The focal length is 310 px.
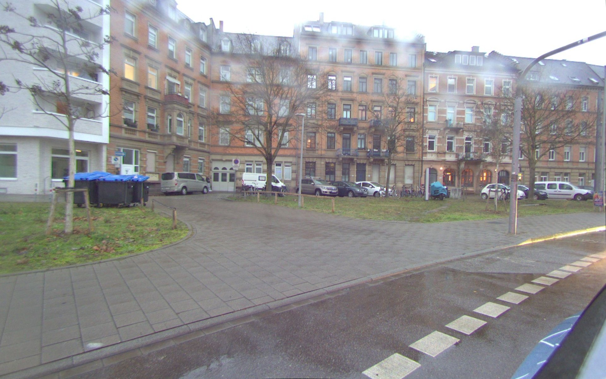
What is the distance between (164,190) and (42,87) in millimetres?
22205

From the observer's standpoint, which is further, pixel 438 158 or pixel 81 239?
pixel 438 158

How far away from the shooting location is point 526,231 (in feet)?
32.8

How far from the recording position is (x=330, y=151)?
3849 centimetres

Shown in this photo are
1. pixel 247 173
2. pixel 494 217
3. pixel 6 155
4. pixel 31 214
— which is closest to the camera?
pixel 31 214

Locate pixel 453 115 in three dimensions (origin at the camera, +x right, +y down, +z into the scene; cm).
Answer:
(1988, -875, 4035)

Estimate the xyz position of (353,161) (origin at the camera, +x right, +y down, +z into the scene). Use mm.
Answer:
(6808, -2912, 38725)

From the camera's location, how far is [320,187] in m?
24.9

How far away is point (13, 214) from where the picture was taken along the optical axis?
10557mm

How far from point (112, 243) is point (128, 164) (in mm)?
23188

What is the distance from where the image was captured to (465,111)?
133 feet

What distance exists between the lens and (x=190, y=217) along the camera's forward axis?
11.6 m

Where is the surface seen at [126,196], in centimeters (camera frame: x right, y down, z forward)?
(-783, 46, 1420)

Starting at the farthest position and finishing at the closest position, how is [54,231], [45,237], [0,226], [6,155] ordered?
1. [6,155]
2. [0,226]
3. [54,231]
4. [45,237]

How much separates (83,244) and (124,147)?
22.9 metres

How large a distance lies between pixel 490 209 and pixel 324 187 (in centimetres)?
1169

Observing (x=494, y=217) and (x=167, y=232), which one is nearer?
(x=167, y=232)

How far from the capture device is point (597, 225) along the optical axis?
12427 millimetres

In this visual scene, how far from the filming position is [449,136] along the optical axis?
40206mm

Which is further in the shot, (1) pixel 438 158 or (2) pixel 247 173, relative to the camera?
(1) pixel 438 158

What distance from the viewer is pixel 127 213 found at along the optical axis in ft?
39.1

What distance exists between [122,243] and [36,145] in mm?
20812

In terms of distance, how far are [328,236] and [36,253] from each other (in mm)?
6037
